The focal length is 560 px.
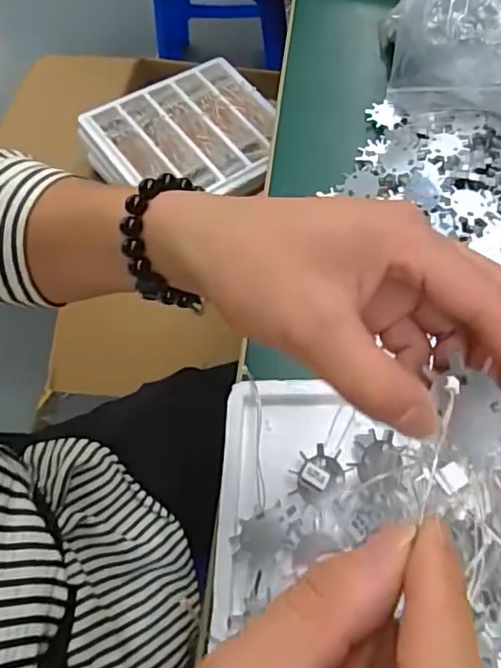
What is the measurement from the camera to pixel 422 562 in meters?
0.156

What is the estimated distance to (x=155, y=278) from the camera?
261mm

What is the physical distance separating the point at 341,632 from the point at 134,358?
90.5 centimetres

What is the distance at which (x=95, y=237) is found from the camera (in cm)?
28.5

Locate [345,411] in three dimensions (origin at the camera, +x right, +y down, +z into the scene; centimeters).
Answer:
(6.4, 4.8, 38.0)

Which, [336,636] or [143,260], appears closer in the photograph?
[336,636]

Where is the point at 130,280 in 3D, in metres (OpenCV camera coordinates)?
(-0.060, -0.029, 0.293)

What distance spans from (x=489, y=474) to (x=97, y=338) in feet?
2.663

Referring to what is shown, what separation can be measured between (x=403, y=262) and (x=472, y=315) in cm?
3.0

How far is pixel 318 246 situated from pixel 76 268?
15.5 centimetres

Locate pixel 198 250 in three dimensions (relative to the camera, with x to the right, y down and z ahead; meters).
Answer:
(-0.020, -0.033, 0.218)

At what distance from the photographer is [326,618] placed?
0.521 feet

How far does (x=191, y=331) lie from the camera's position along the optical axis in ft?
3.320

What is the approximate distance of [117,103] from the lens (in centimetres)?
87.4

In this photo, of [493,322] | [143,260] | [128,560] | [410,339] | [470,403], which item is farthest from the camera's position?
[128,560]

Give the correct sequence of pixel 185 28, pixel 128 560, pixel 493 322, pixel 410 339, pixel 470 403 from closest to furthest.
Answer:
pixel 493 322 < pixel 410 339 < pixel 470 403 < pixel 128 560 < pixel 185 28

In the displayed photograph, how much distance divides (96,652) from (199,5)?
4.877 ft

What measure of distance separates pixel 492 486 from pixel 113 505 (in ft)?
1.125

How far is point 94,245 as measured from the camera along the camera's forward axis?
0.944ft

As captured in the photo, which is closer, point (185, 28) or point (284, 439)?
point (284, 439)

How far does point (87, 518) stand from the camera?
54.0cm

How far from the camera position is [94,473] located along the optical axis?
550 millimetres

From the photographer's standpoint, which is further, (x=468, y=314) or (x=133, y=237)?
(x=133, y=237)
